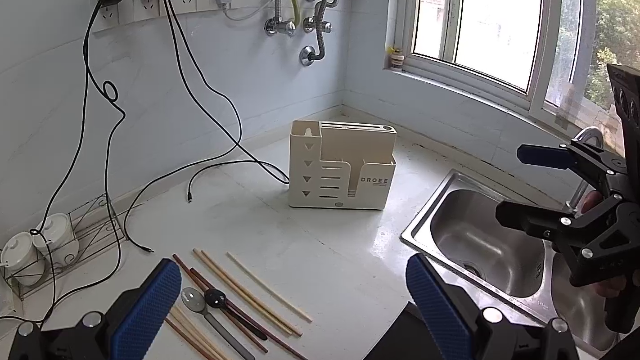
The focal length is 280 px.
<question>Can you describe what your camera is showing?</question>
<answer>A white kitchen counter holds several chopsticks, a couple of spoons and a cream-coloured utensil holder, with a steel sink under a window on the right and black cables hanging down the tiled wall.</answer>
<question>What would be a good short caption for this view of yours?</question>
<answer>Utensils and holder on a kitchen counter</answer>
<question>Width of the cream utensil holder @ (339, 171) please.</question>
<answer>209 millimetres</answer>
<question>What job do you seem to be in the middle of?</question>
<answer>It looks like the chopsticks and spoons are to be put into the holder.</answer>
